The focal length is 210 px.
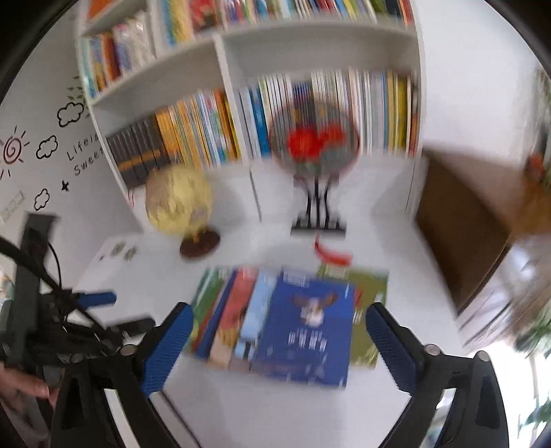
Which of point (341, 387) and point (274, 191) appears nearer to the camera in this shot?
point (341, 387)

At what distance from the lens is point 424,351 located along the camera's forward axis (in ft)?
0.210

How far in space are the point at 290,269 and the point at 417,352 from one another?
45.3 cm

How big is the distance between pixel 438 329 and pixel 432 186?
386 mm

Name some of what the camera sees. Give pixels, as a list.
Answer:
- white bookshelf [220,52]

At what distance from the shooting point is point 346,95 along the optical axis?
17.12 inches

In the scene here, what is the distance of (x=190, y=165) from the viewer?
0.608 meters

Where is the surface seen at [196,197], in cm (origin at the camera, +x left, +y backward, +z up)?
(19.5, -46.9, 11.0)

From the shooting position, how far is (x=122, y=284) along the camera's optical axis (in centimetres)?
55.6

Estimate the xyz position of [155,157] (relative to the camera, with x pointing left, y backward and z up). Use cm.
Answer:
(38.7, -55.0, 27.5)

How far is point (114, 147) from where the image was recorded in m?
0.510

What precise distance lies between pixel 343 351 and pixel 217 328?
0.241 metres

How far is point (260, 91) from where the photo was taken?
0.447 meters

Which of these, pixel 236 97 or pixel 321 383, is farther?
pixel 236 97

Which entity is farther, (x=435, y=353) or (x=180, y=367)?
(x=180, y=367)

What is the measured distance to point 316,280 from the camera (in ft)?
1.468

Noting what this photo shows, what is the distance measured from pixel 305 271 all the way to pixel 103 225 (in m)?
1.729

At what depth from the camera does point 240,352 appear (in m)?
0.331
